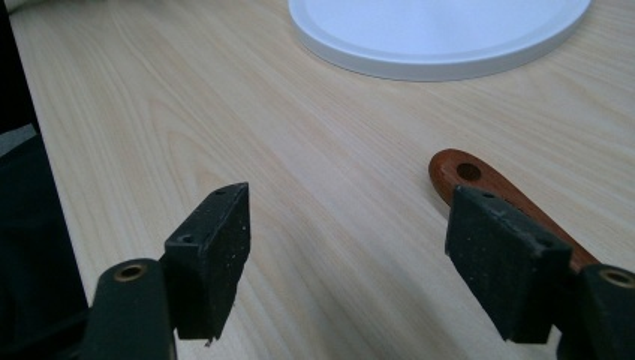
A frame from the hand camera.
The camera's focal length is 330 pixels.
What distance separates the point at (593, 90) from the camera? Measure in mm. ~172 mm.
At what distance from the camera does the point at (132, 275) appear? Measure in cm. ~6 cm.
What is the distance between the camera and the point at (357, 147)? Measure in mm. ~171 mm.
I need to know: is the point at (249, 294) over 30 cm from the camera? No.
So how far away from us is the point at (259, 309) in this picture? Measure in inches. ~5 in.
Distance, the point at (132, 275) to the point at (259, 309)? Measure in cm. ~7 cm.
